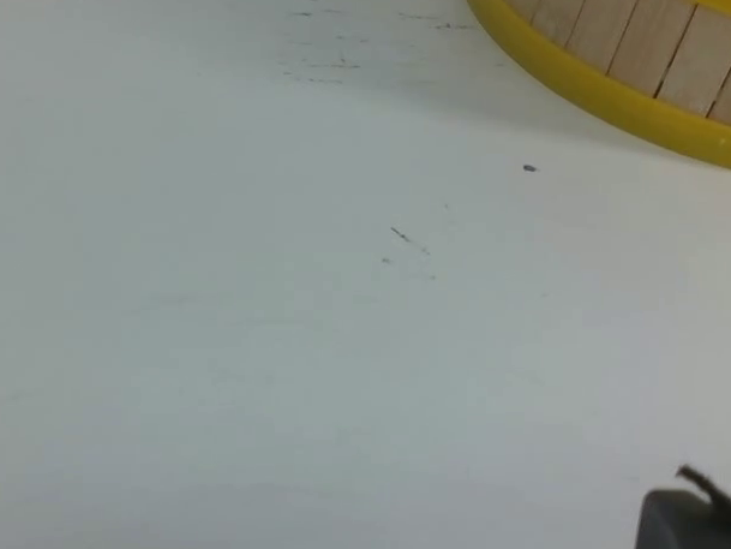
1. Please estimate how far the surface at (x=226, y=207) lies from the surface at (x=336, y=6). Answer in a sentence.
Measured in 3D, the distance from the surface at (x=226, y=207) to the surface at (x=336, y=6) is 13.0 centimetres.
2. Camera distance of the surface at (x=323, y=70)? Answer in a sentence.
Relative to the camera, the surface at (x=323, y=70) sits at a depth of 37.9 centimetres.
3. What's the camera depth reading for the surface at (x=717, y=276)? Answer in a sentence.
The surface at (x=717, y=276) lies at roughly 33.7 centimetres from the camera.
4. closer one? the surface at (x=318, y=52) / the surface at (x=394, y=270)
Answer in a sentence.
Of the surface at (x=394, y=270) and the surface at (x=318, y=52), the one nearer the lens is the surface at (x=394, y=270).
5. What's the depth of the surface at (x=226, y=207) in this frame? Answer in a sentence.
The z-distance from the camera to the surface at (x=226, y=207) is 31.6 centimetres.
